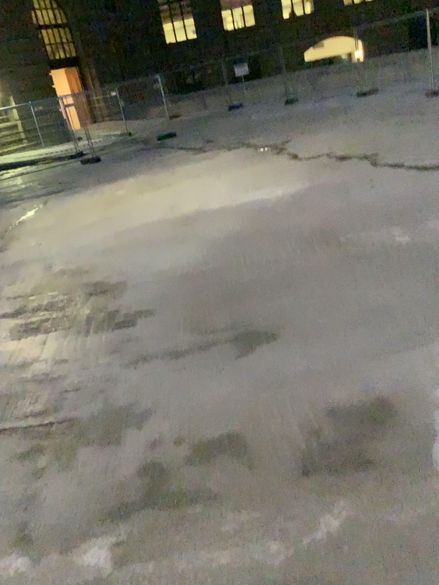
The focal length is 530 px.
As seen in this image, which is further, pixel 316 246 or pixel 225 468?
pixel 316 246

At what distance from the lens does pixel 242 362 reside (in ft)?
10.3

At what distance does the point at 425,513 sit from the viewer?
6.24 ft

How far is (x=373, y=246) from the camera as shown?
4.52 m

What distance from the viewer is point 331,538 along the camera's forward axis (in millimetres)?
1873

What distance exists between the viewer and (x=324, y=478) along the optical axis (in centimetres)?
215

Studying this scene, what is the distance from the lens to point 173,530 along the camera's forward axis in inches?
80.8

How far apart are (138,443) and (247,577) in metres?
0.97

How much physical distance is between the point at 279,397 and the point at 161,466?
0.71 meters

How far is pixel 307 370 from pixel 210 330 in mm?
924

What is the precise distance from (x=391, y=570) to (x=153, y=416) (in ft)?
4.69

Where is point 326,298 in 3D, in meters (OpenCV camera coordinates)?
(0.76, 0.04, 3.73)

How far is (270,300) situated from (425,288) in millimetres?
1078

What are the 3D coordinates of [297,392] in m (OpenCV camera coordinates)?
(0.40, 0.52, 2.75)

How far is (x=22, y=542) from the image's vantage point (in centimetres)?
214

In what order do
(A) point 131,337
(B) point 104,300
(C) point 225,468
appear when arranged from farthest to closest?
(B) point 104,300 > (A) point 131,337 > (C) point 225,468

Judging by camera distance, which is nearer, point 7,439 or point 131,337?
point 7,439

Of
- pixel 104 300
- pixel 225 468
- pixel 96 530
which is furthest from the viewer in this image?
pixel 104 300

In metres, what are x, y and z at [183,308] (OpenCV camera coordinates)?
(-0.28, 0.12, 4.11)

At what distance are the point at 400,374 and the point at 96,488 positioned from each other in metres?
1.59

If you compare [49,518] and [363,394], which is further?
[363,394]

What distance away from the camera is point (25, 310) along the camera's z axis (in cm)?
479

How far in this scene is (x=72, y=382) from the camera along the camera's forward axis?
3.35 meters
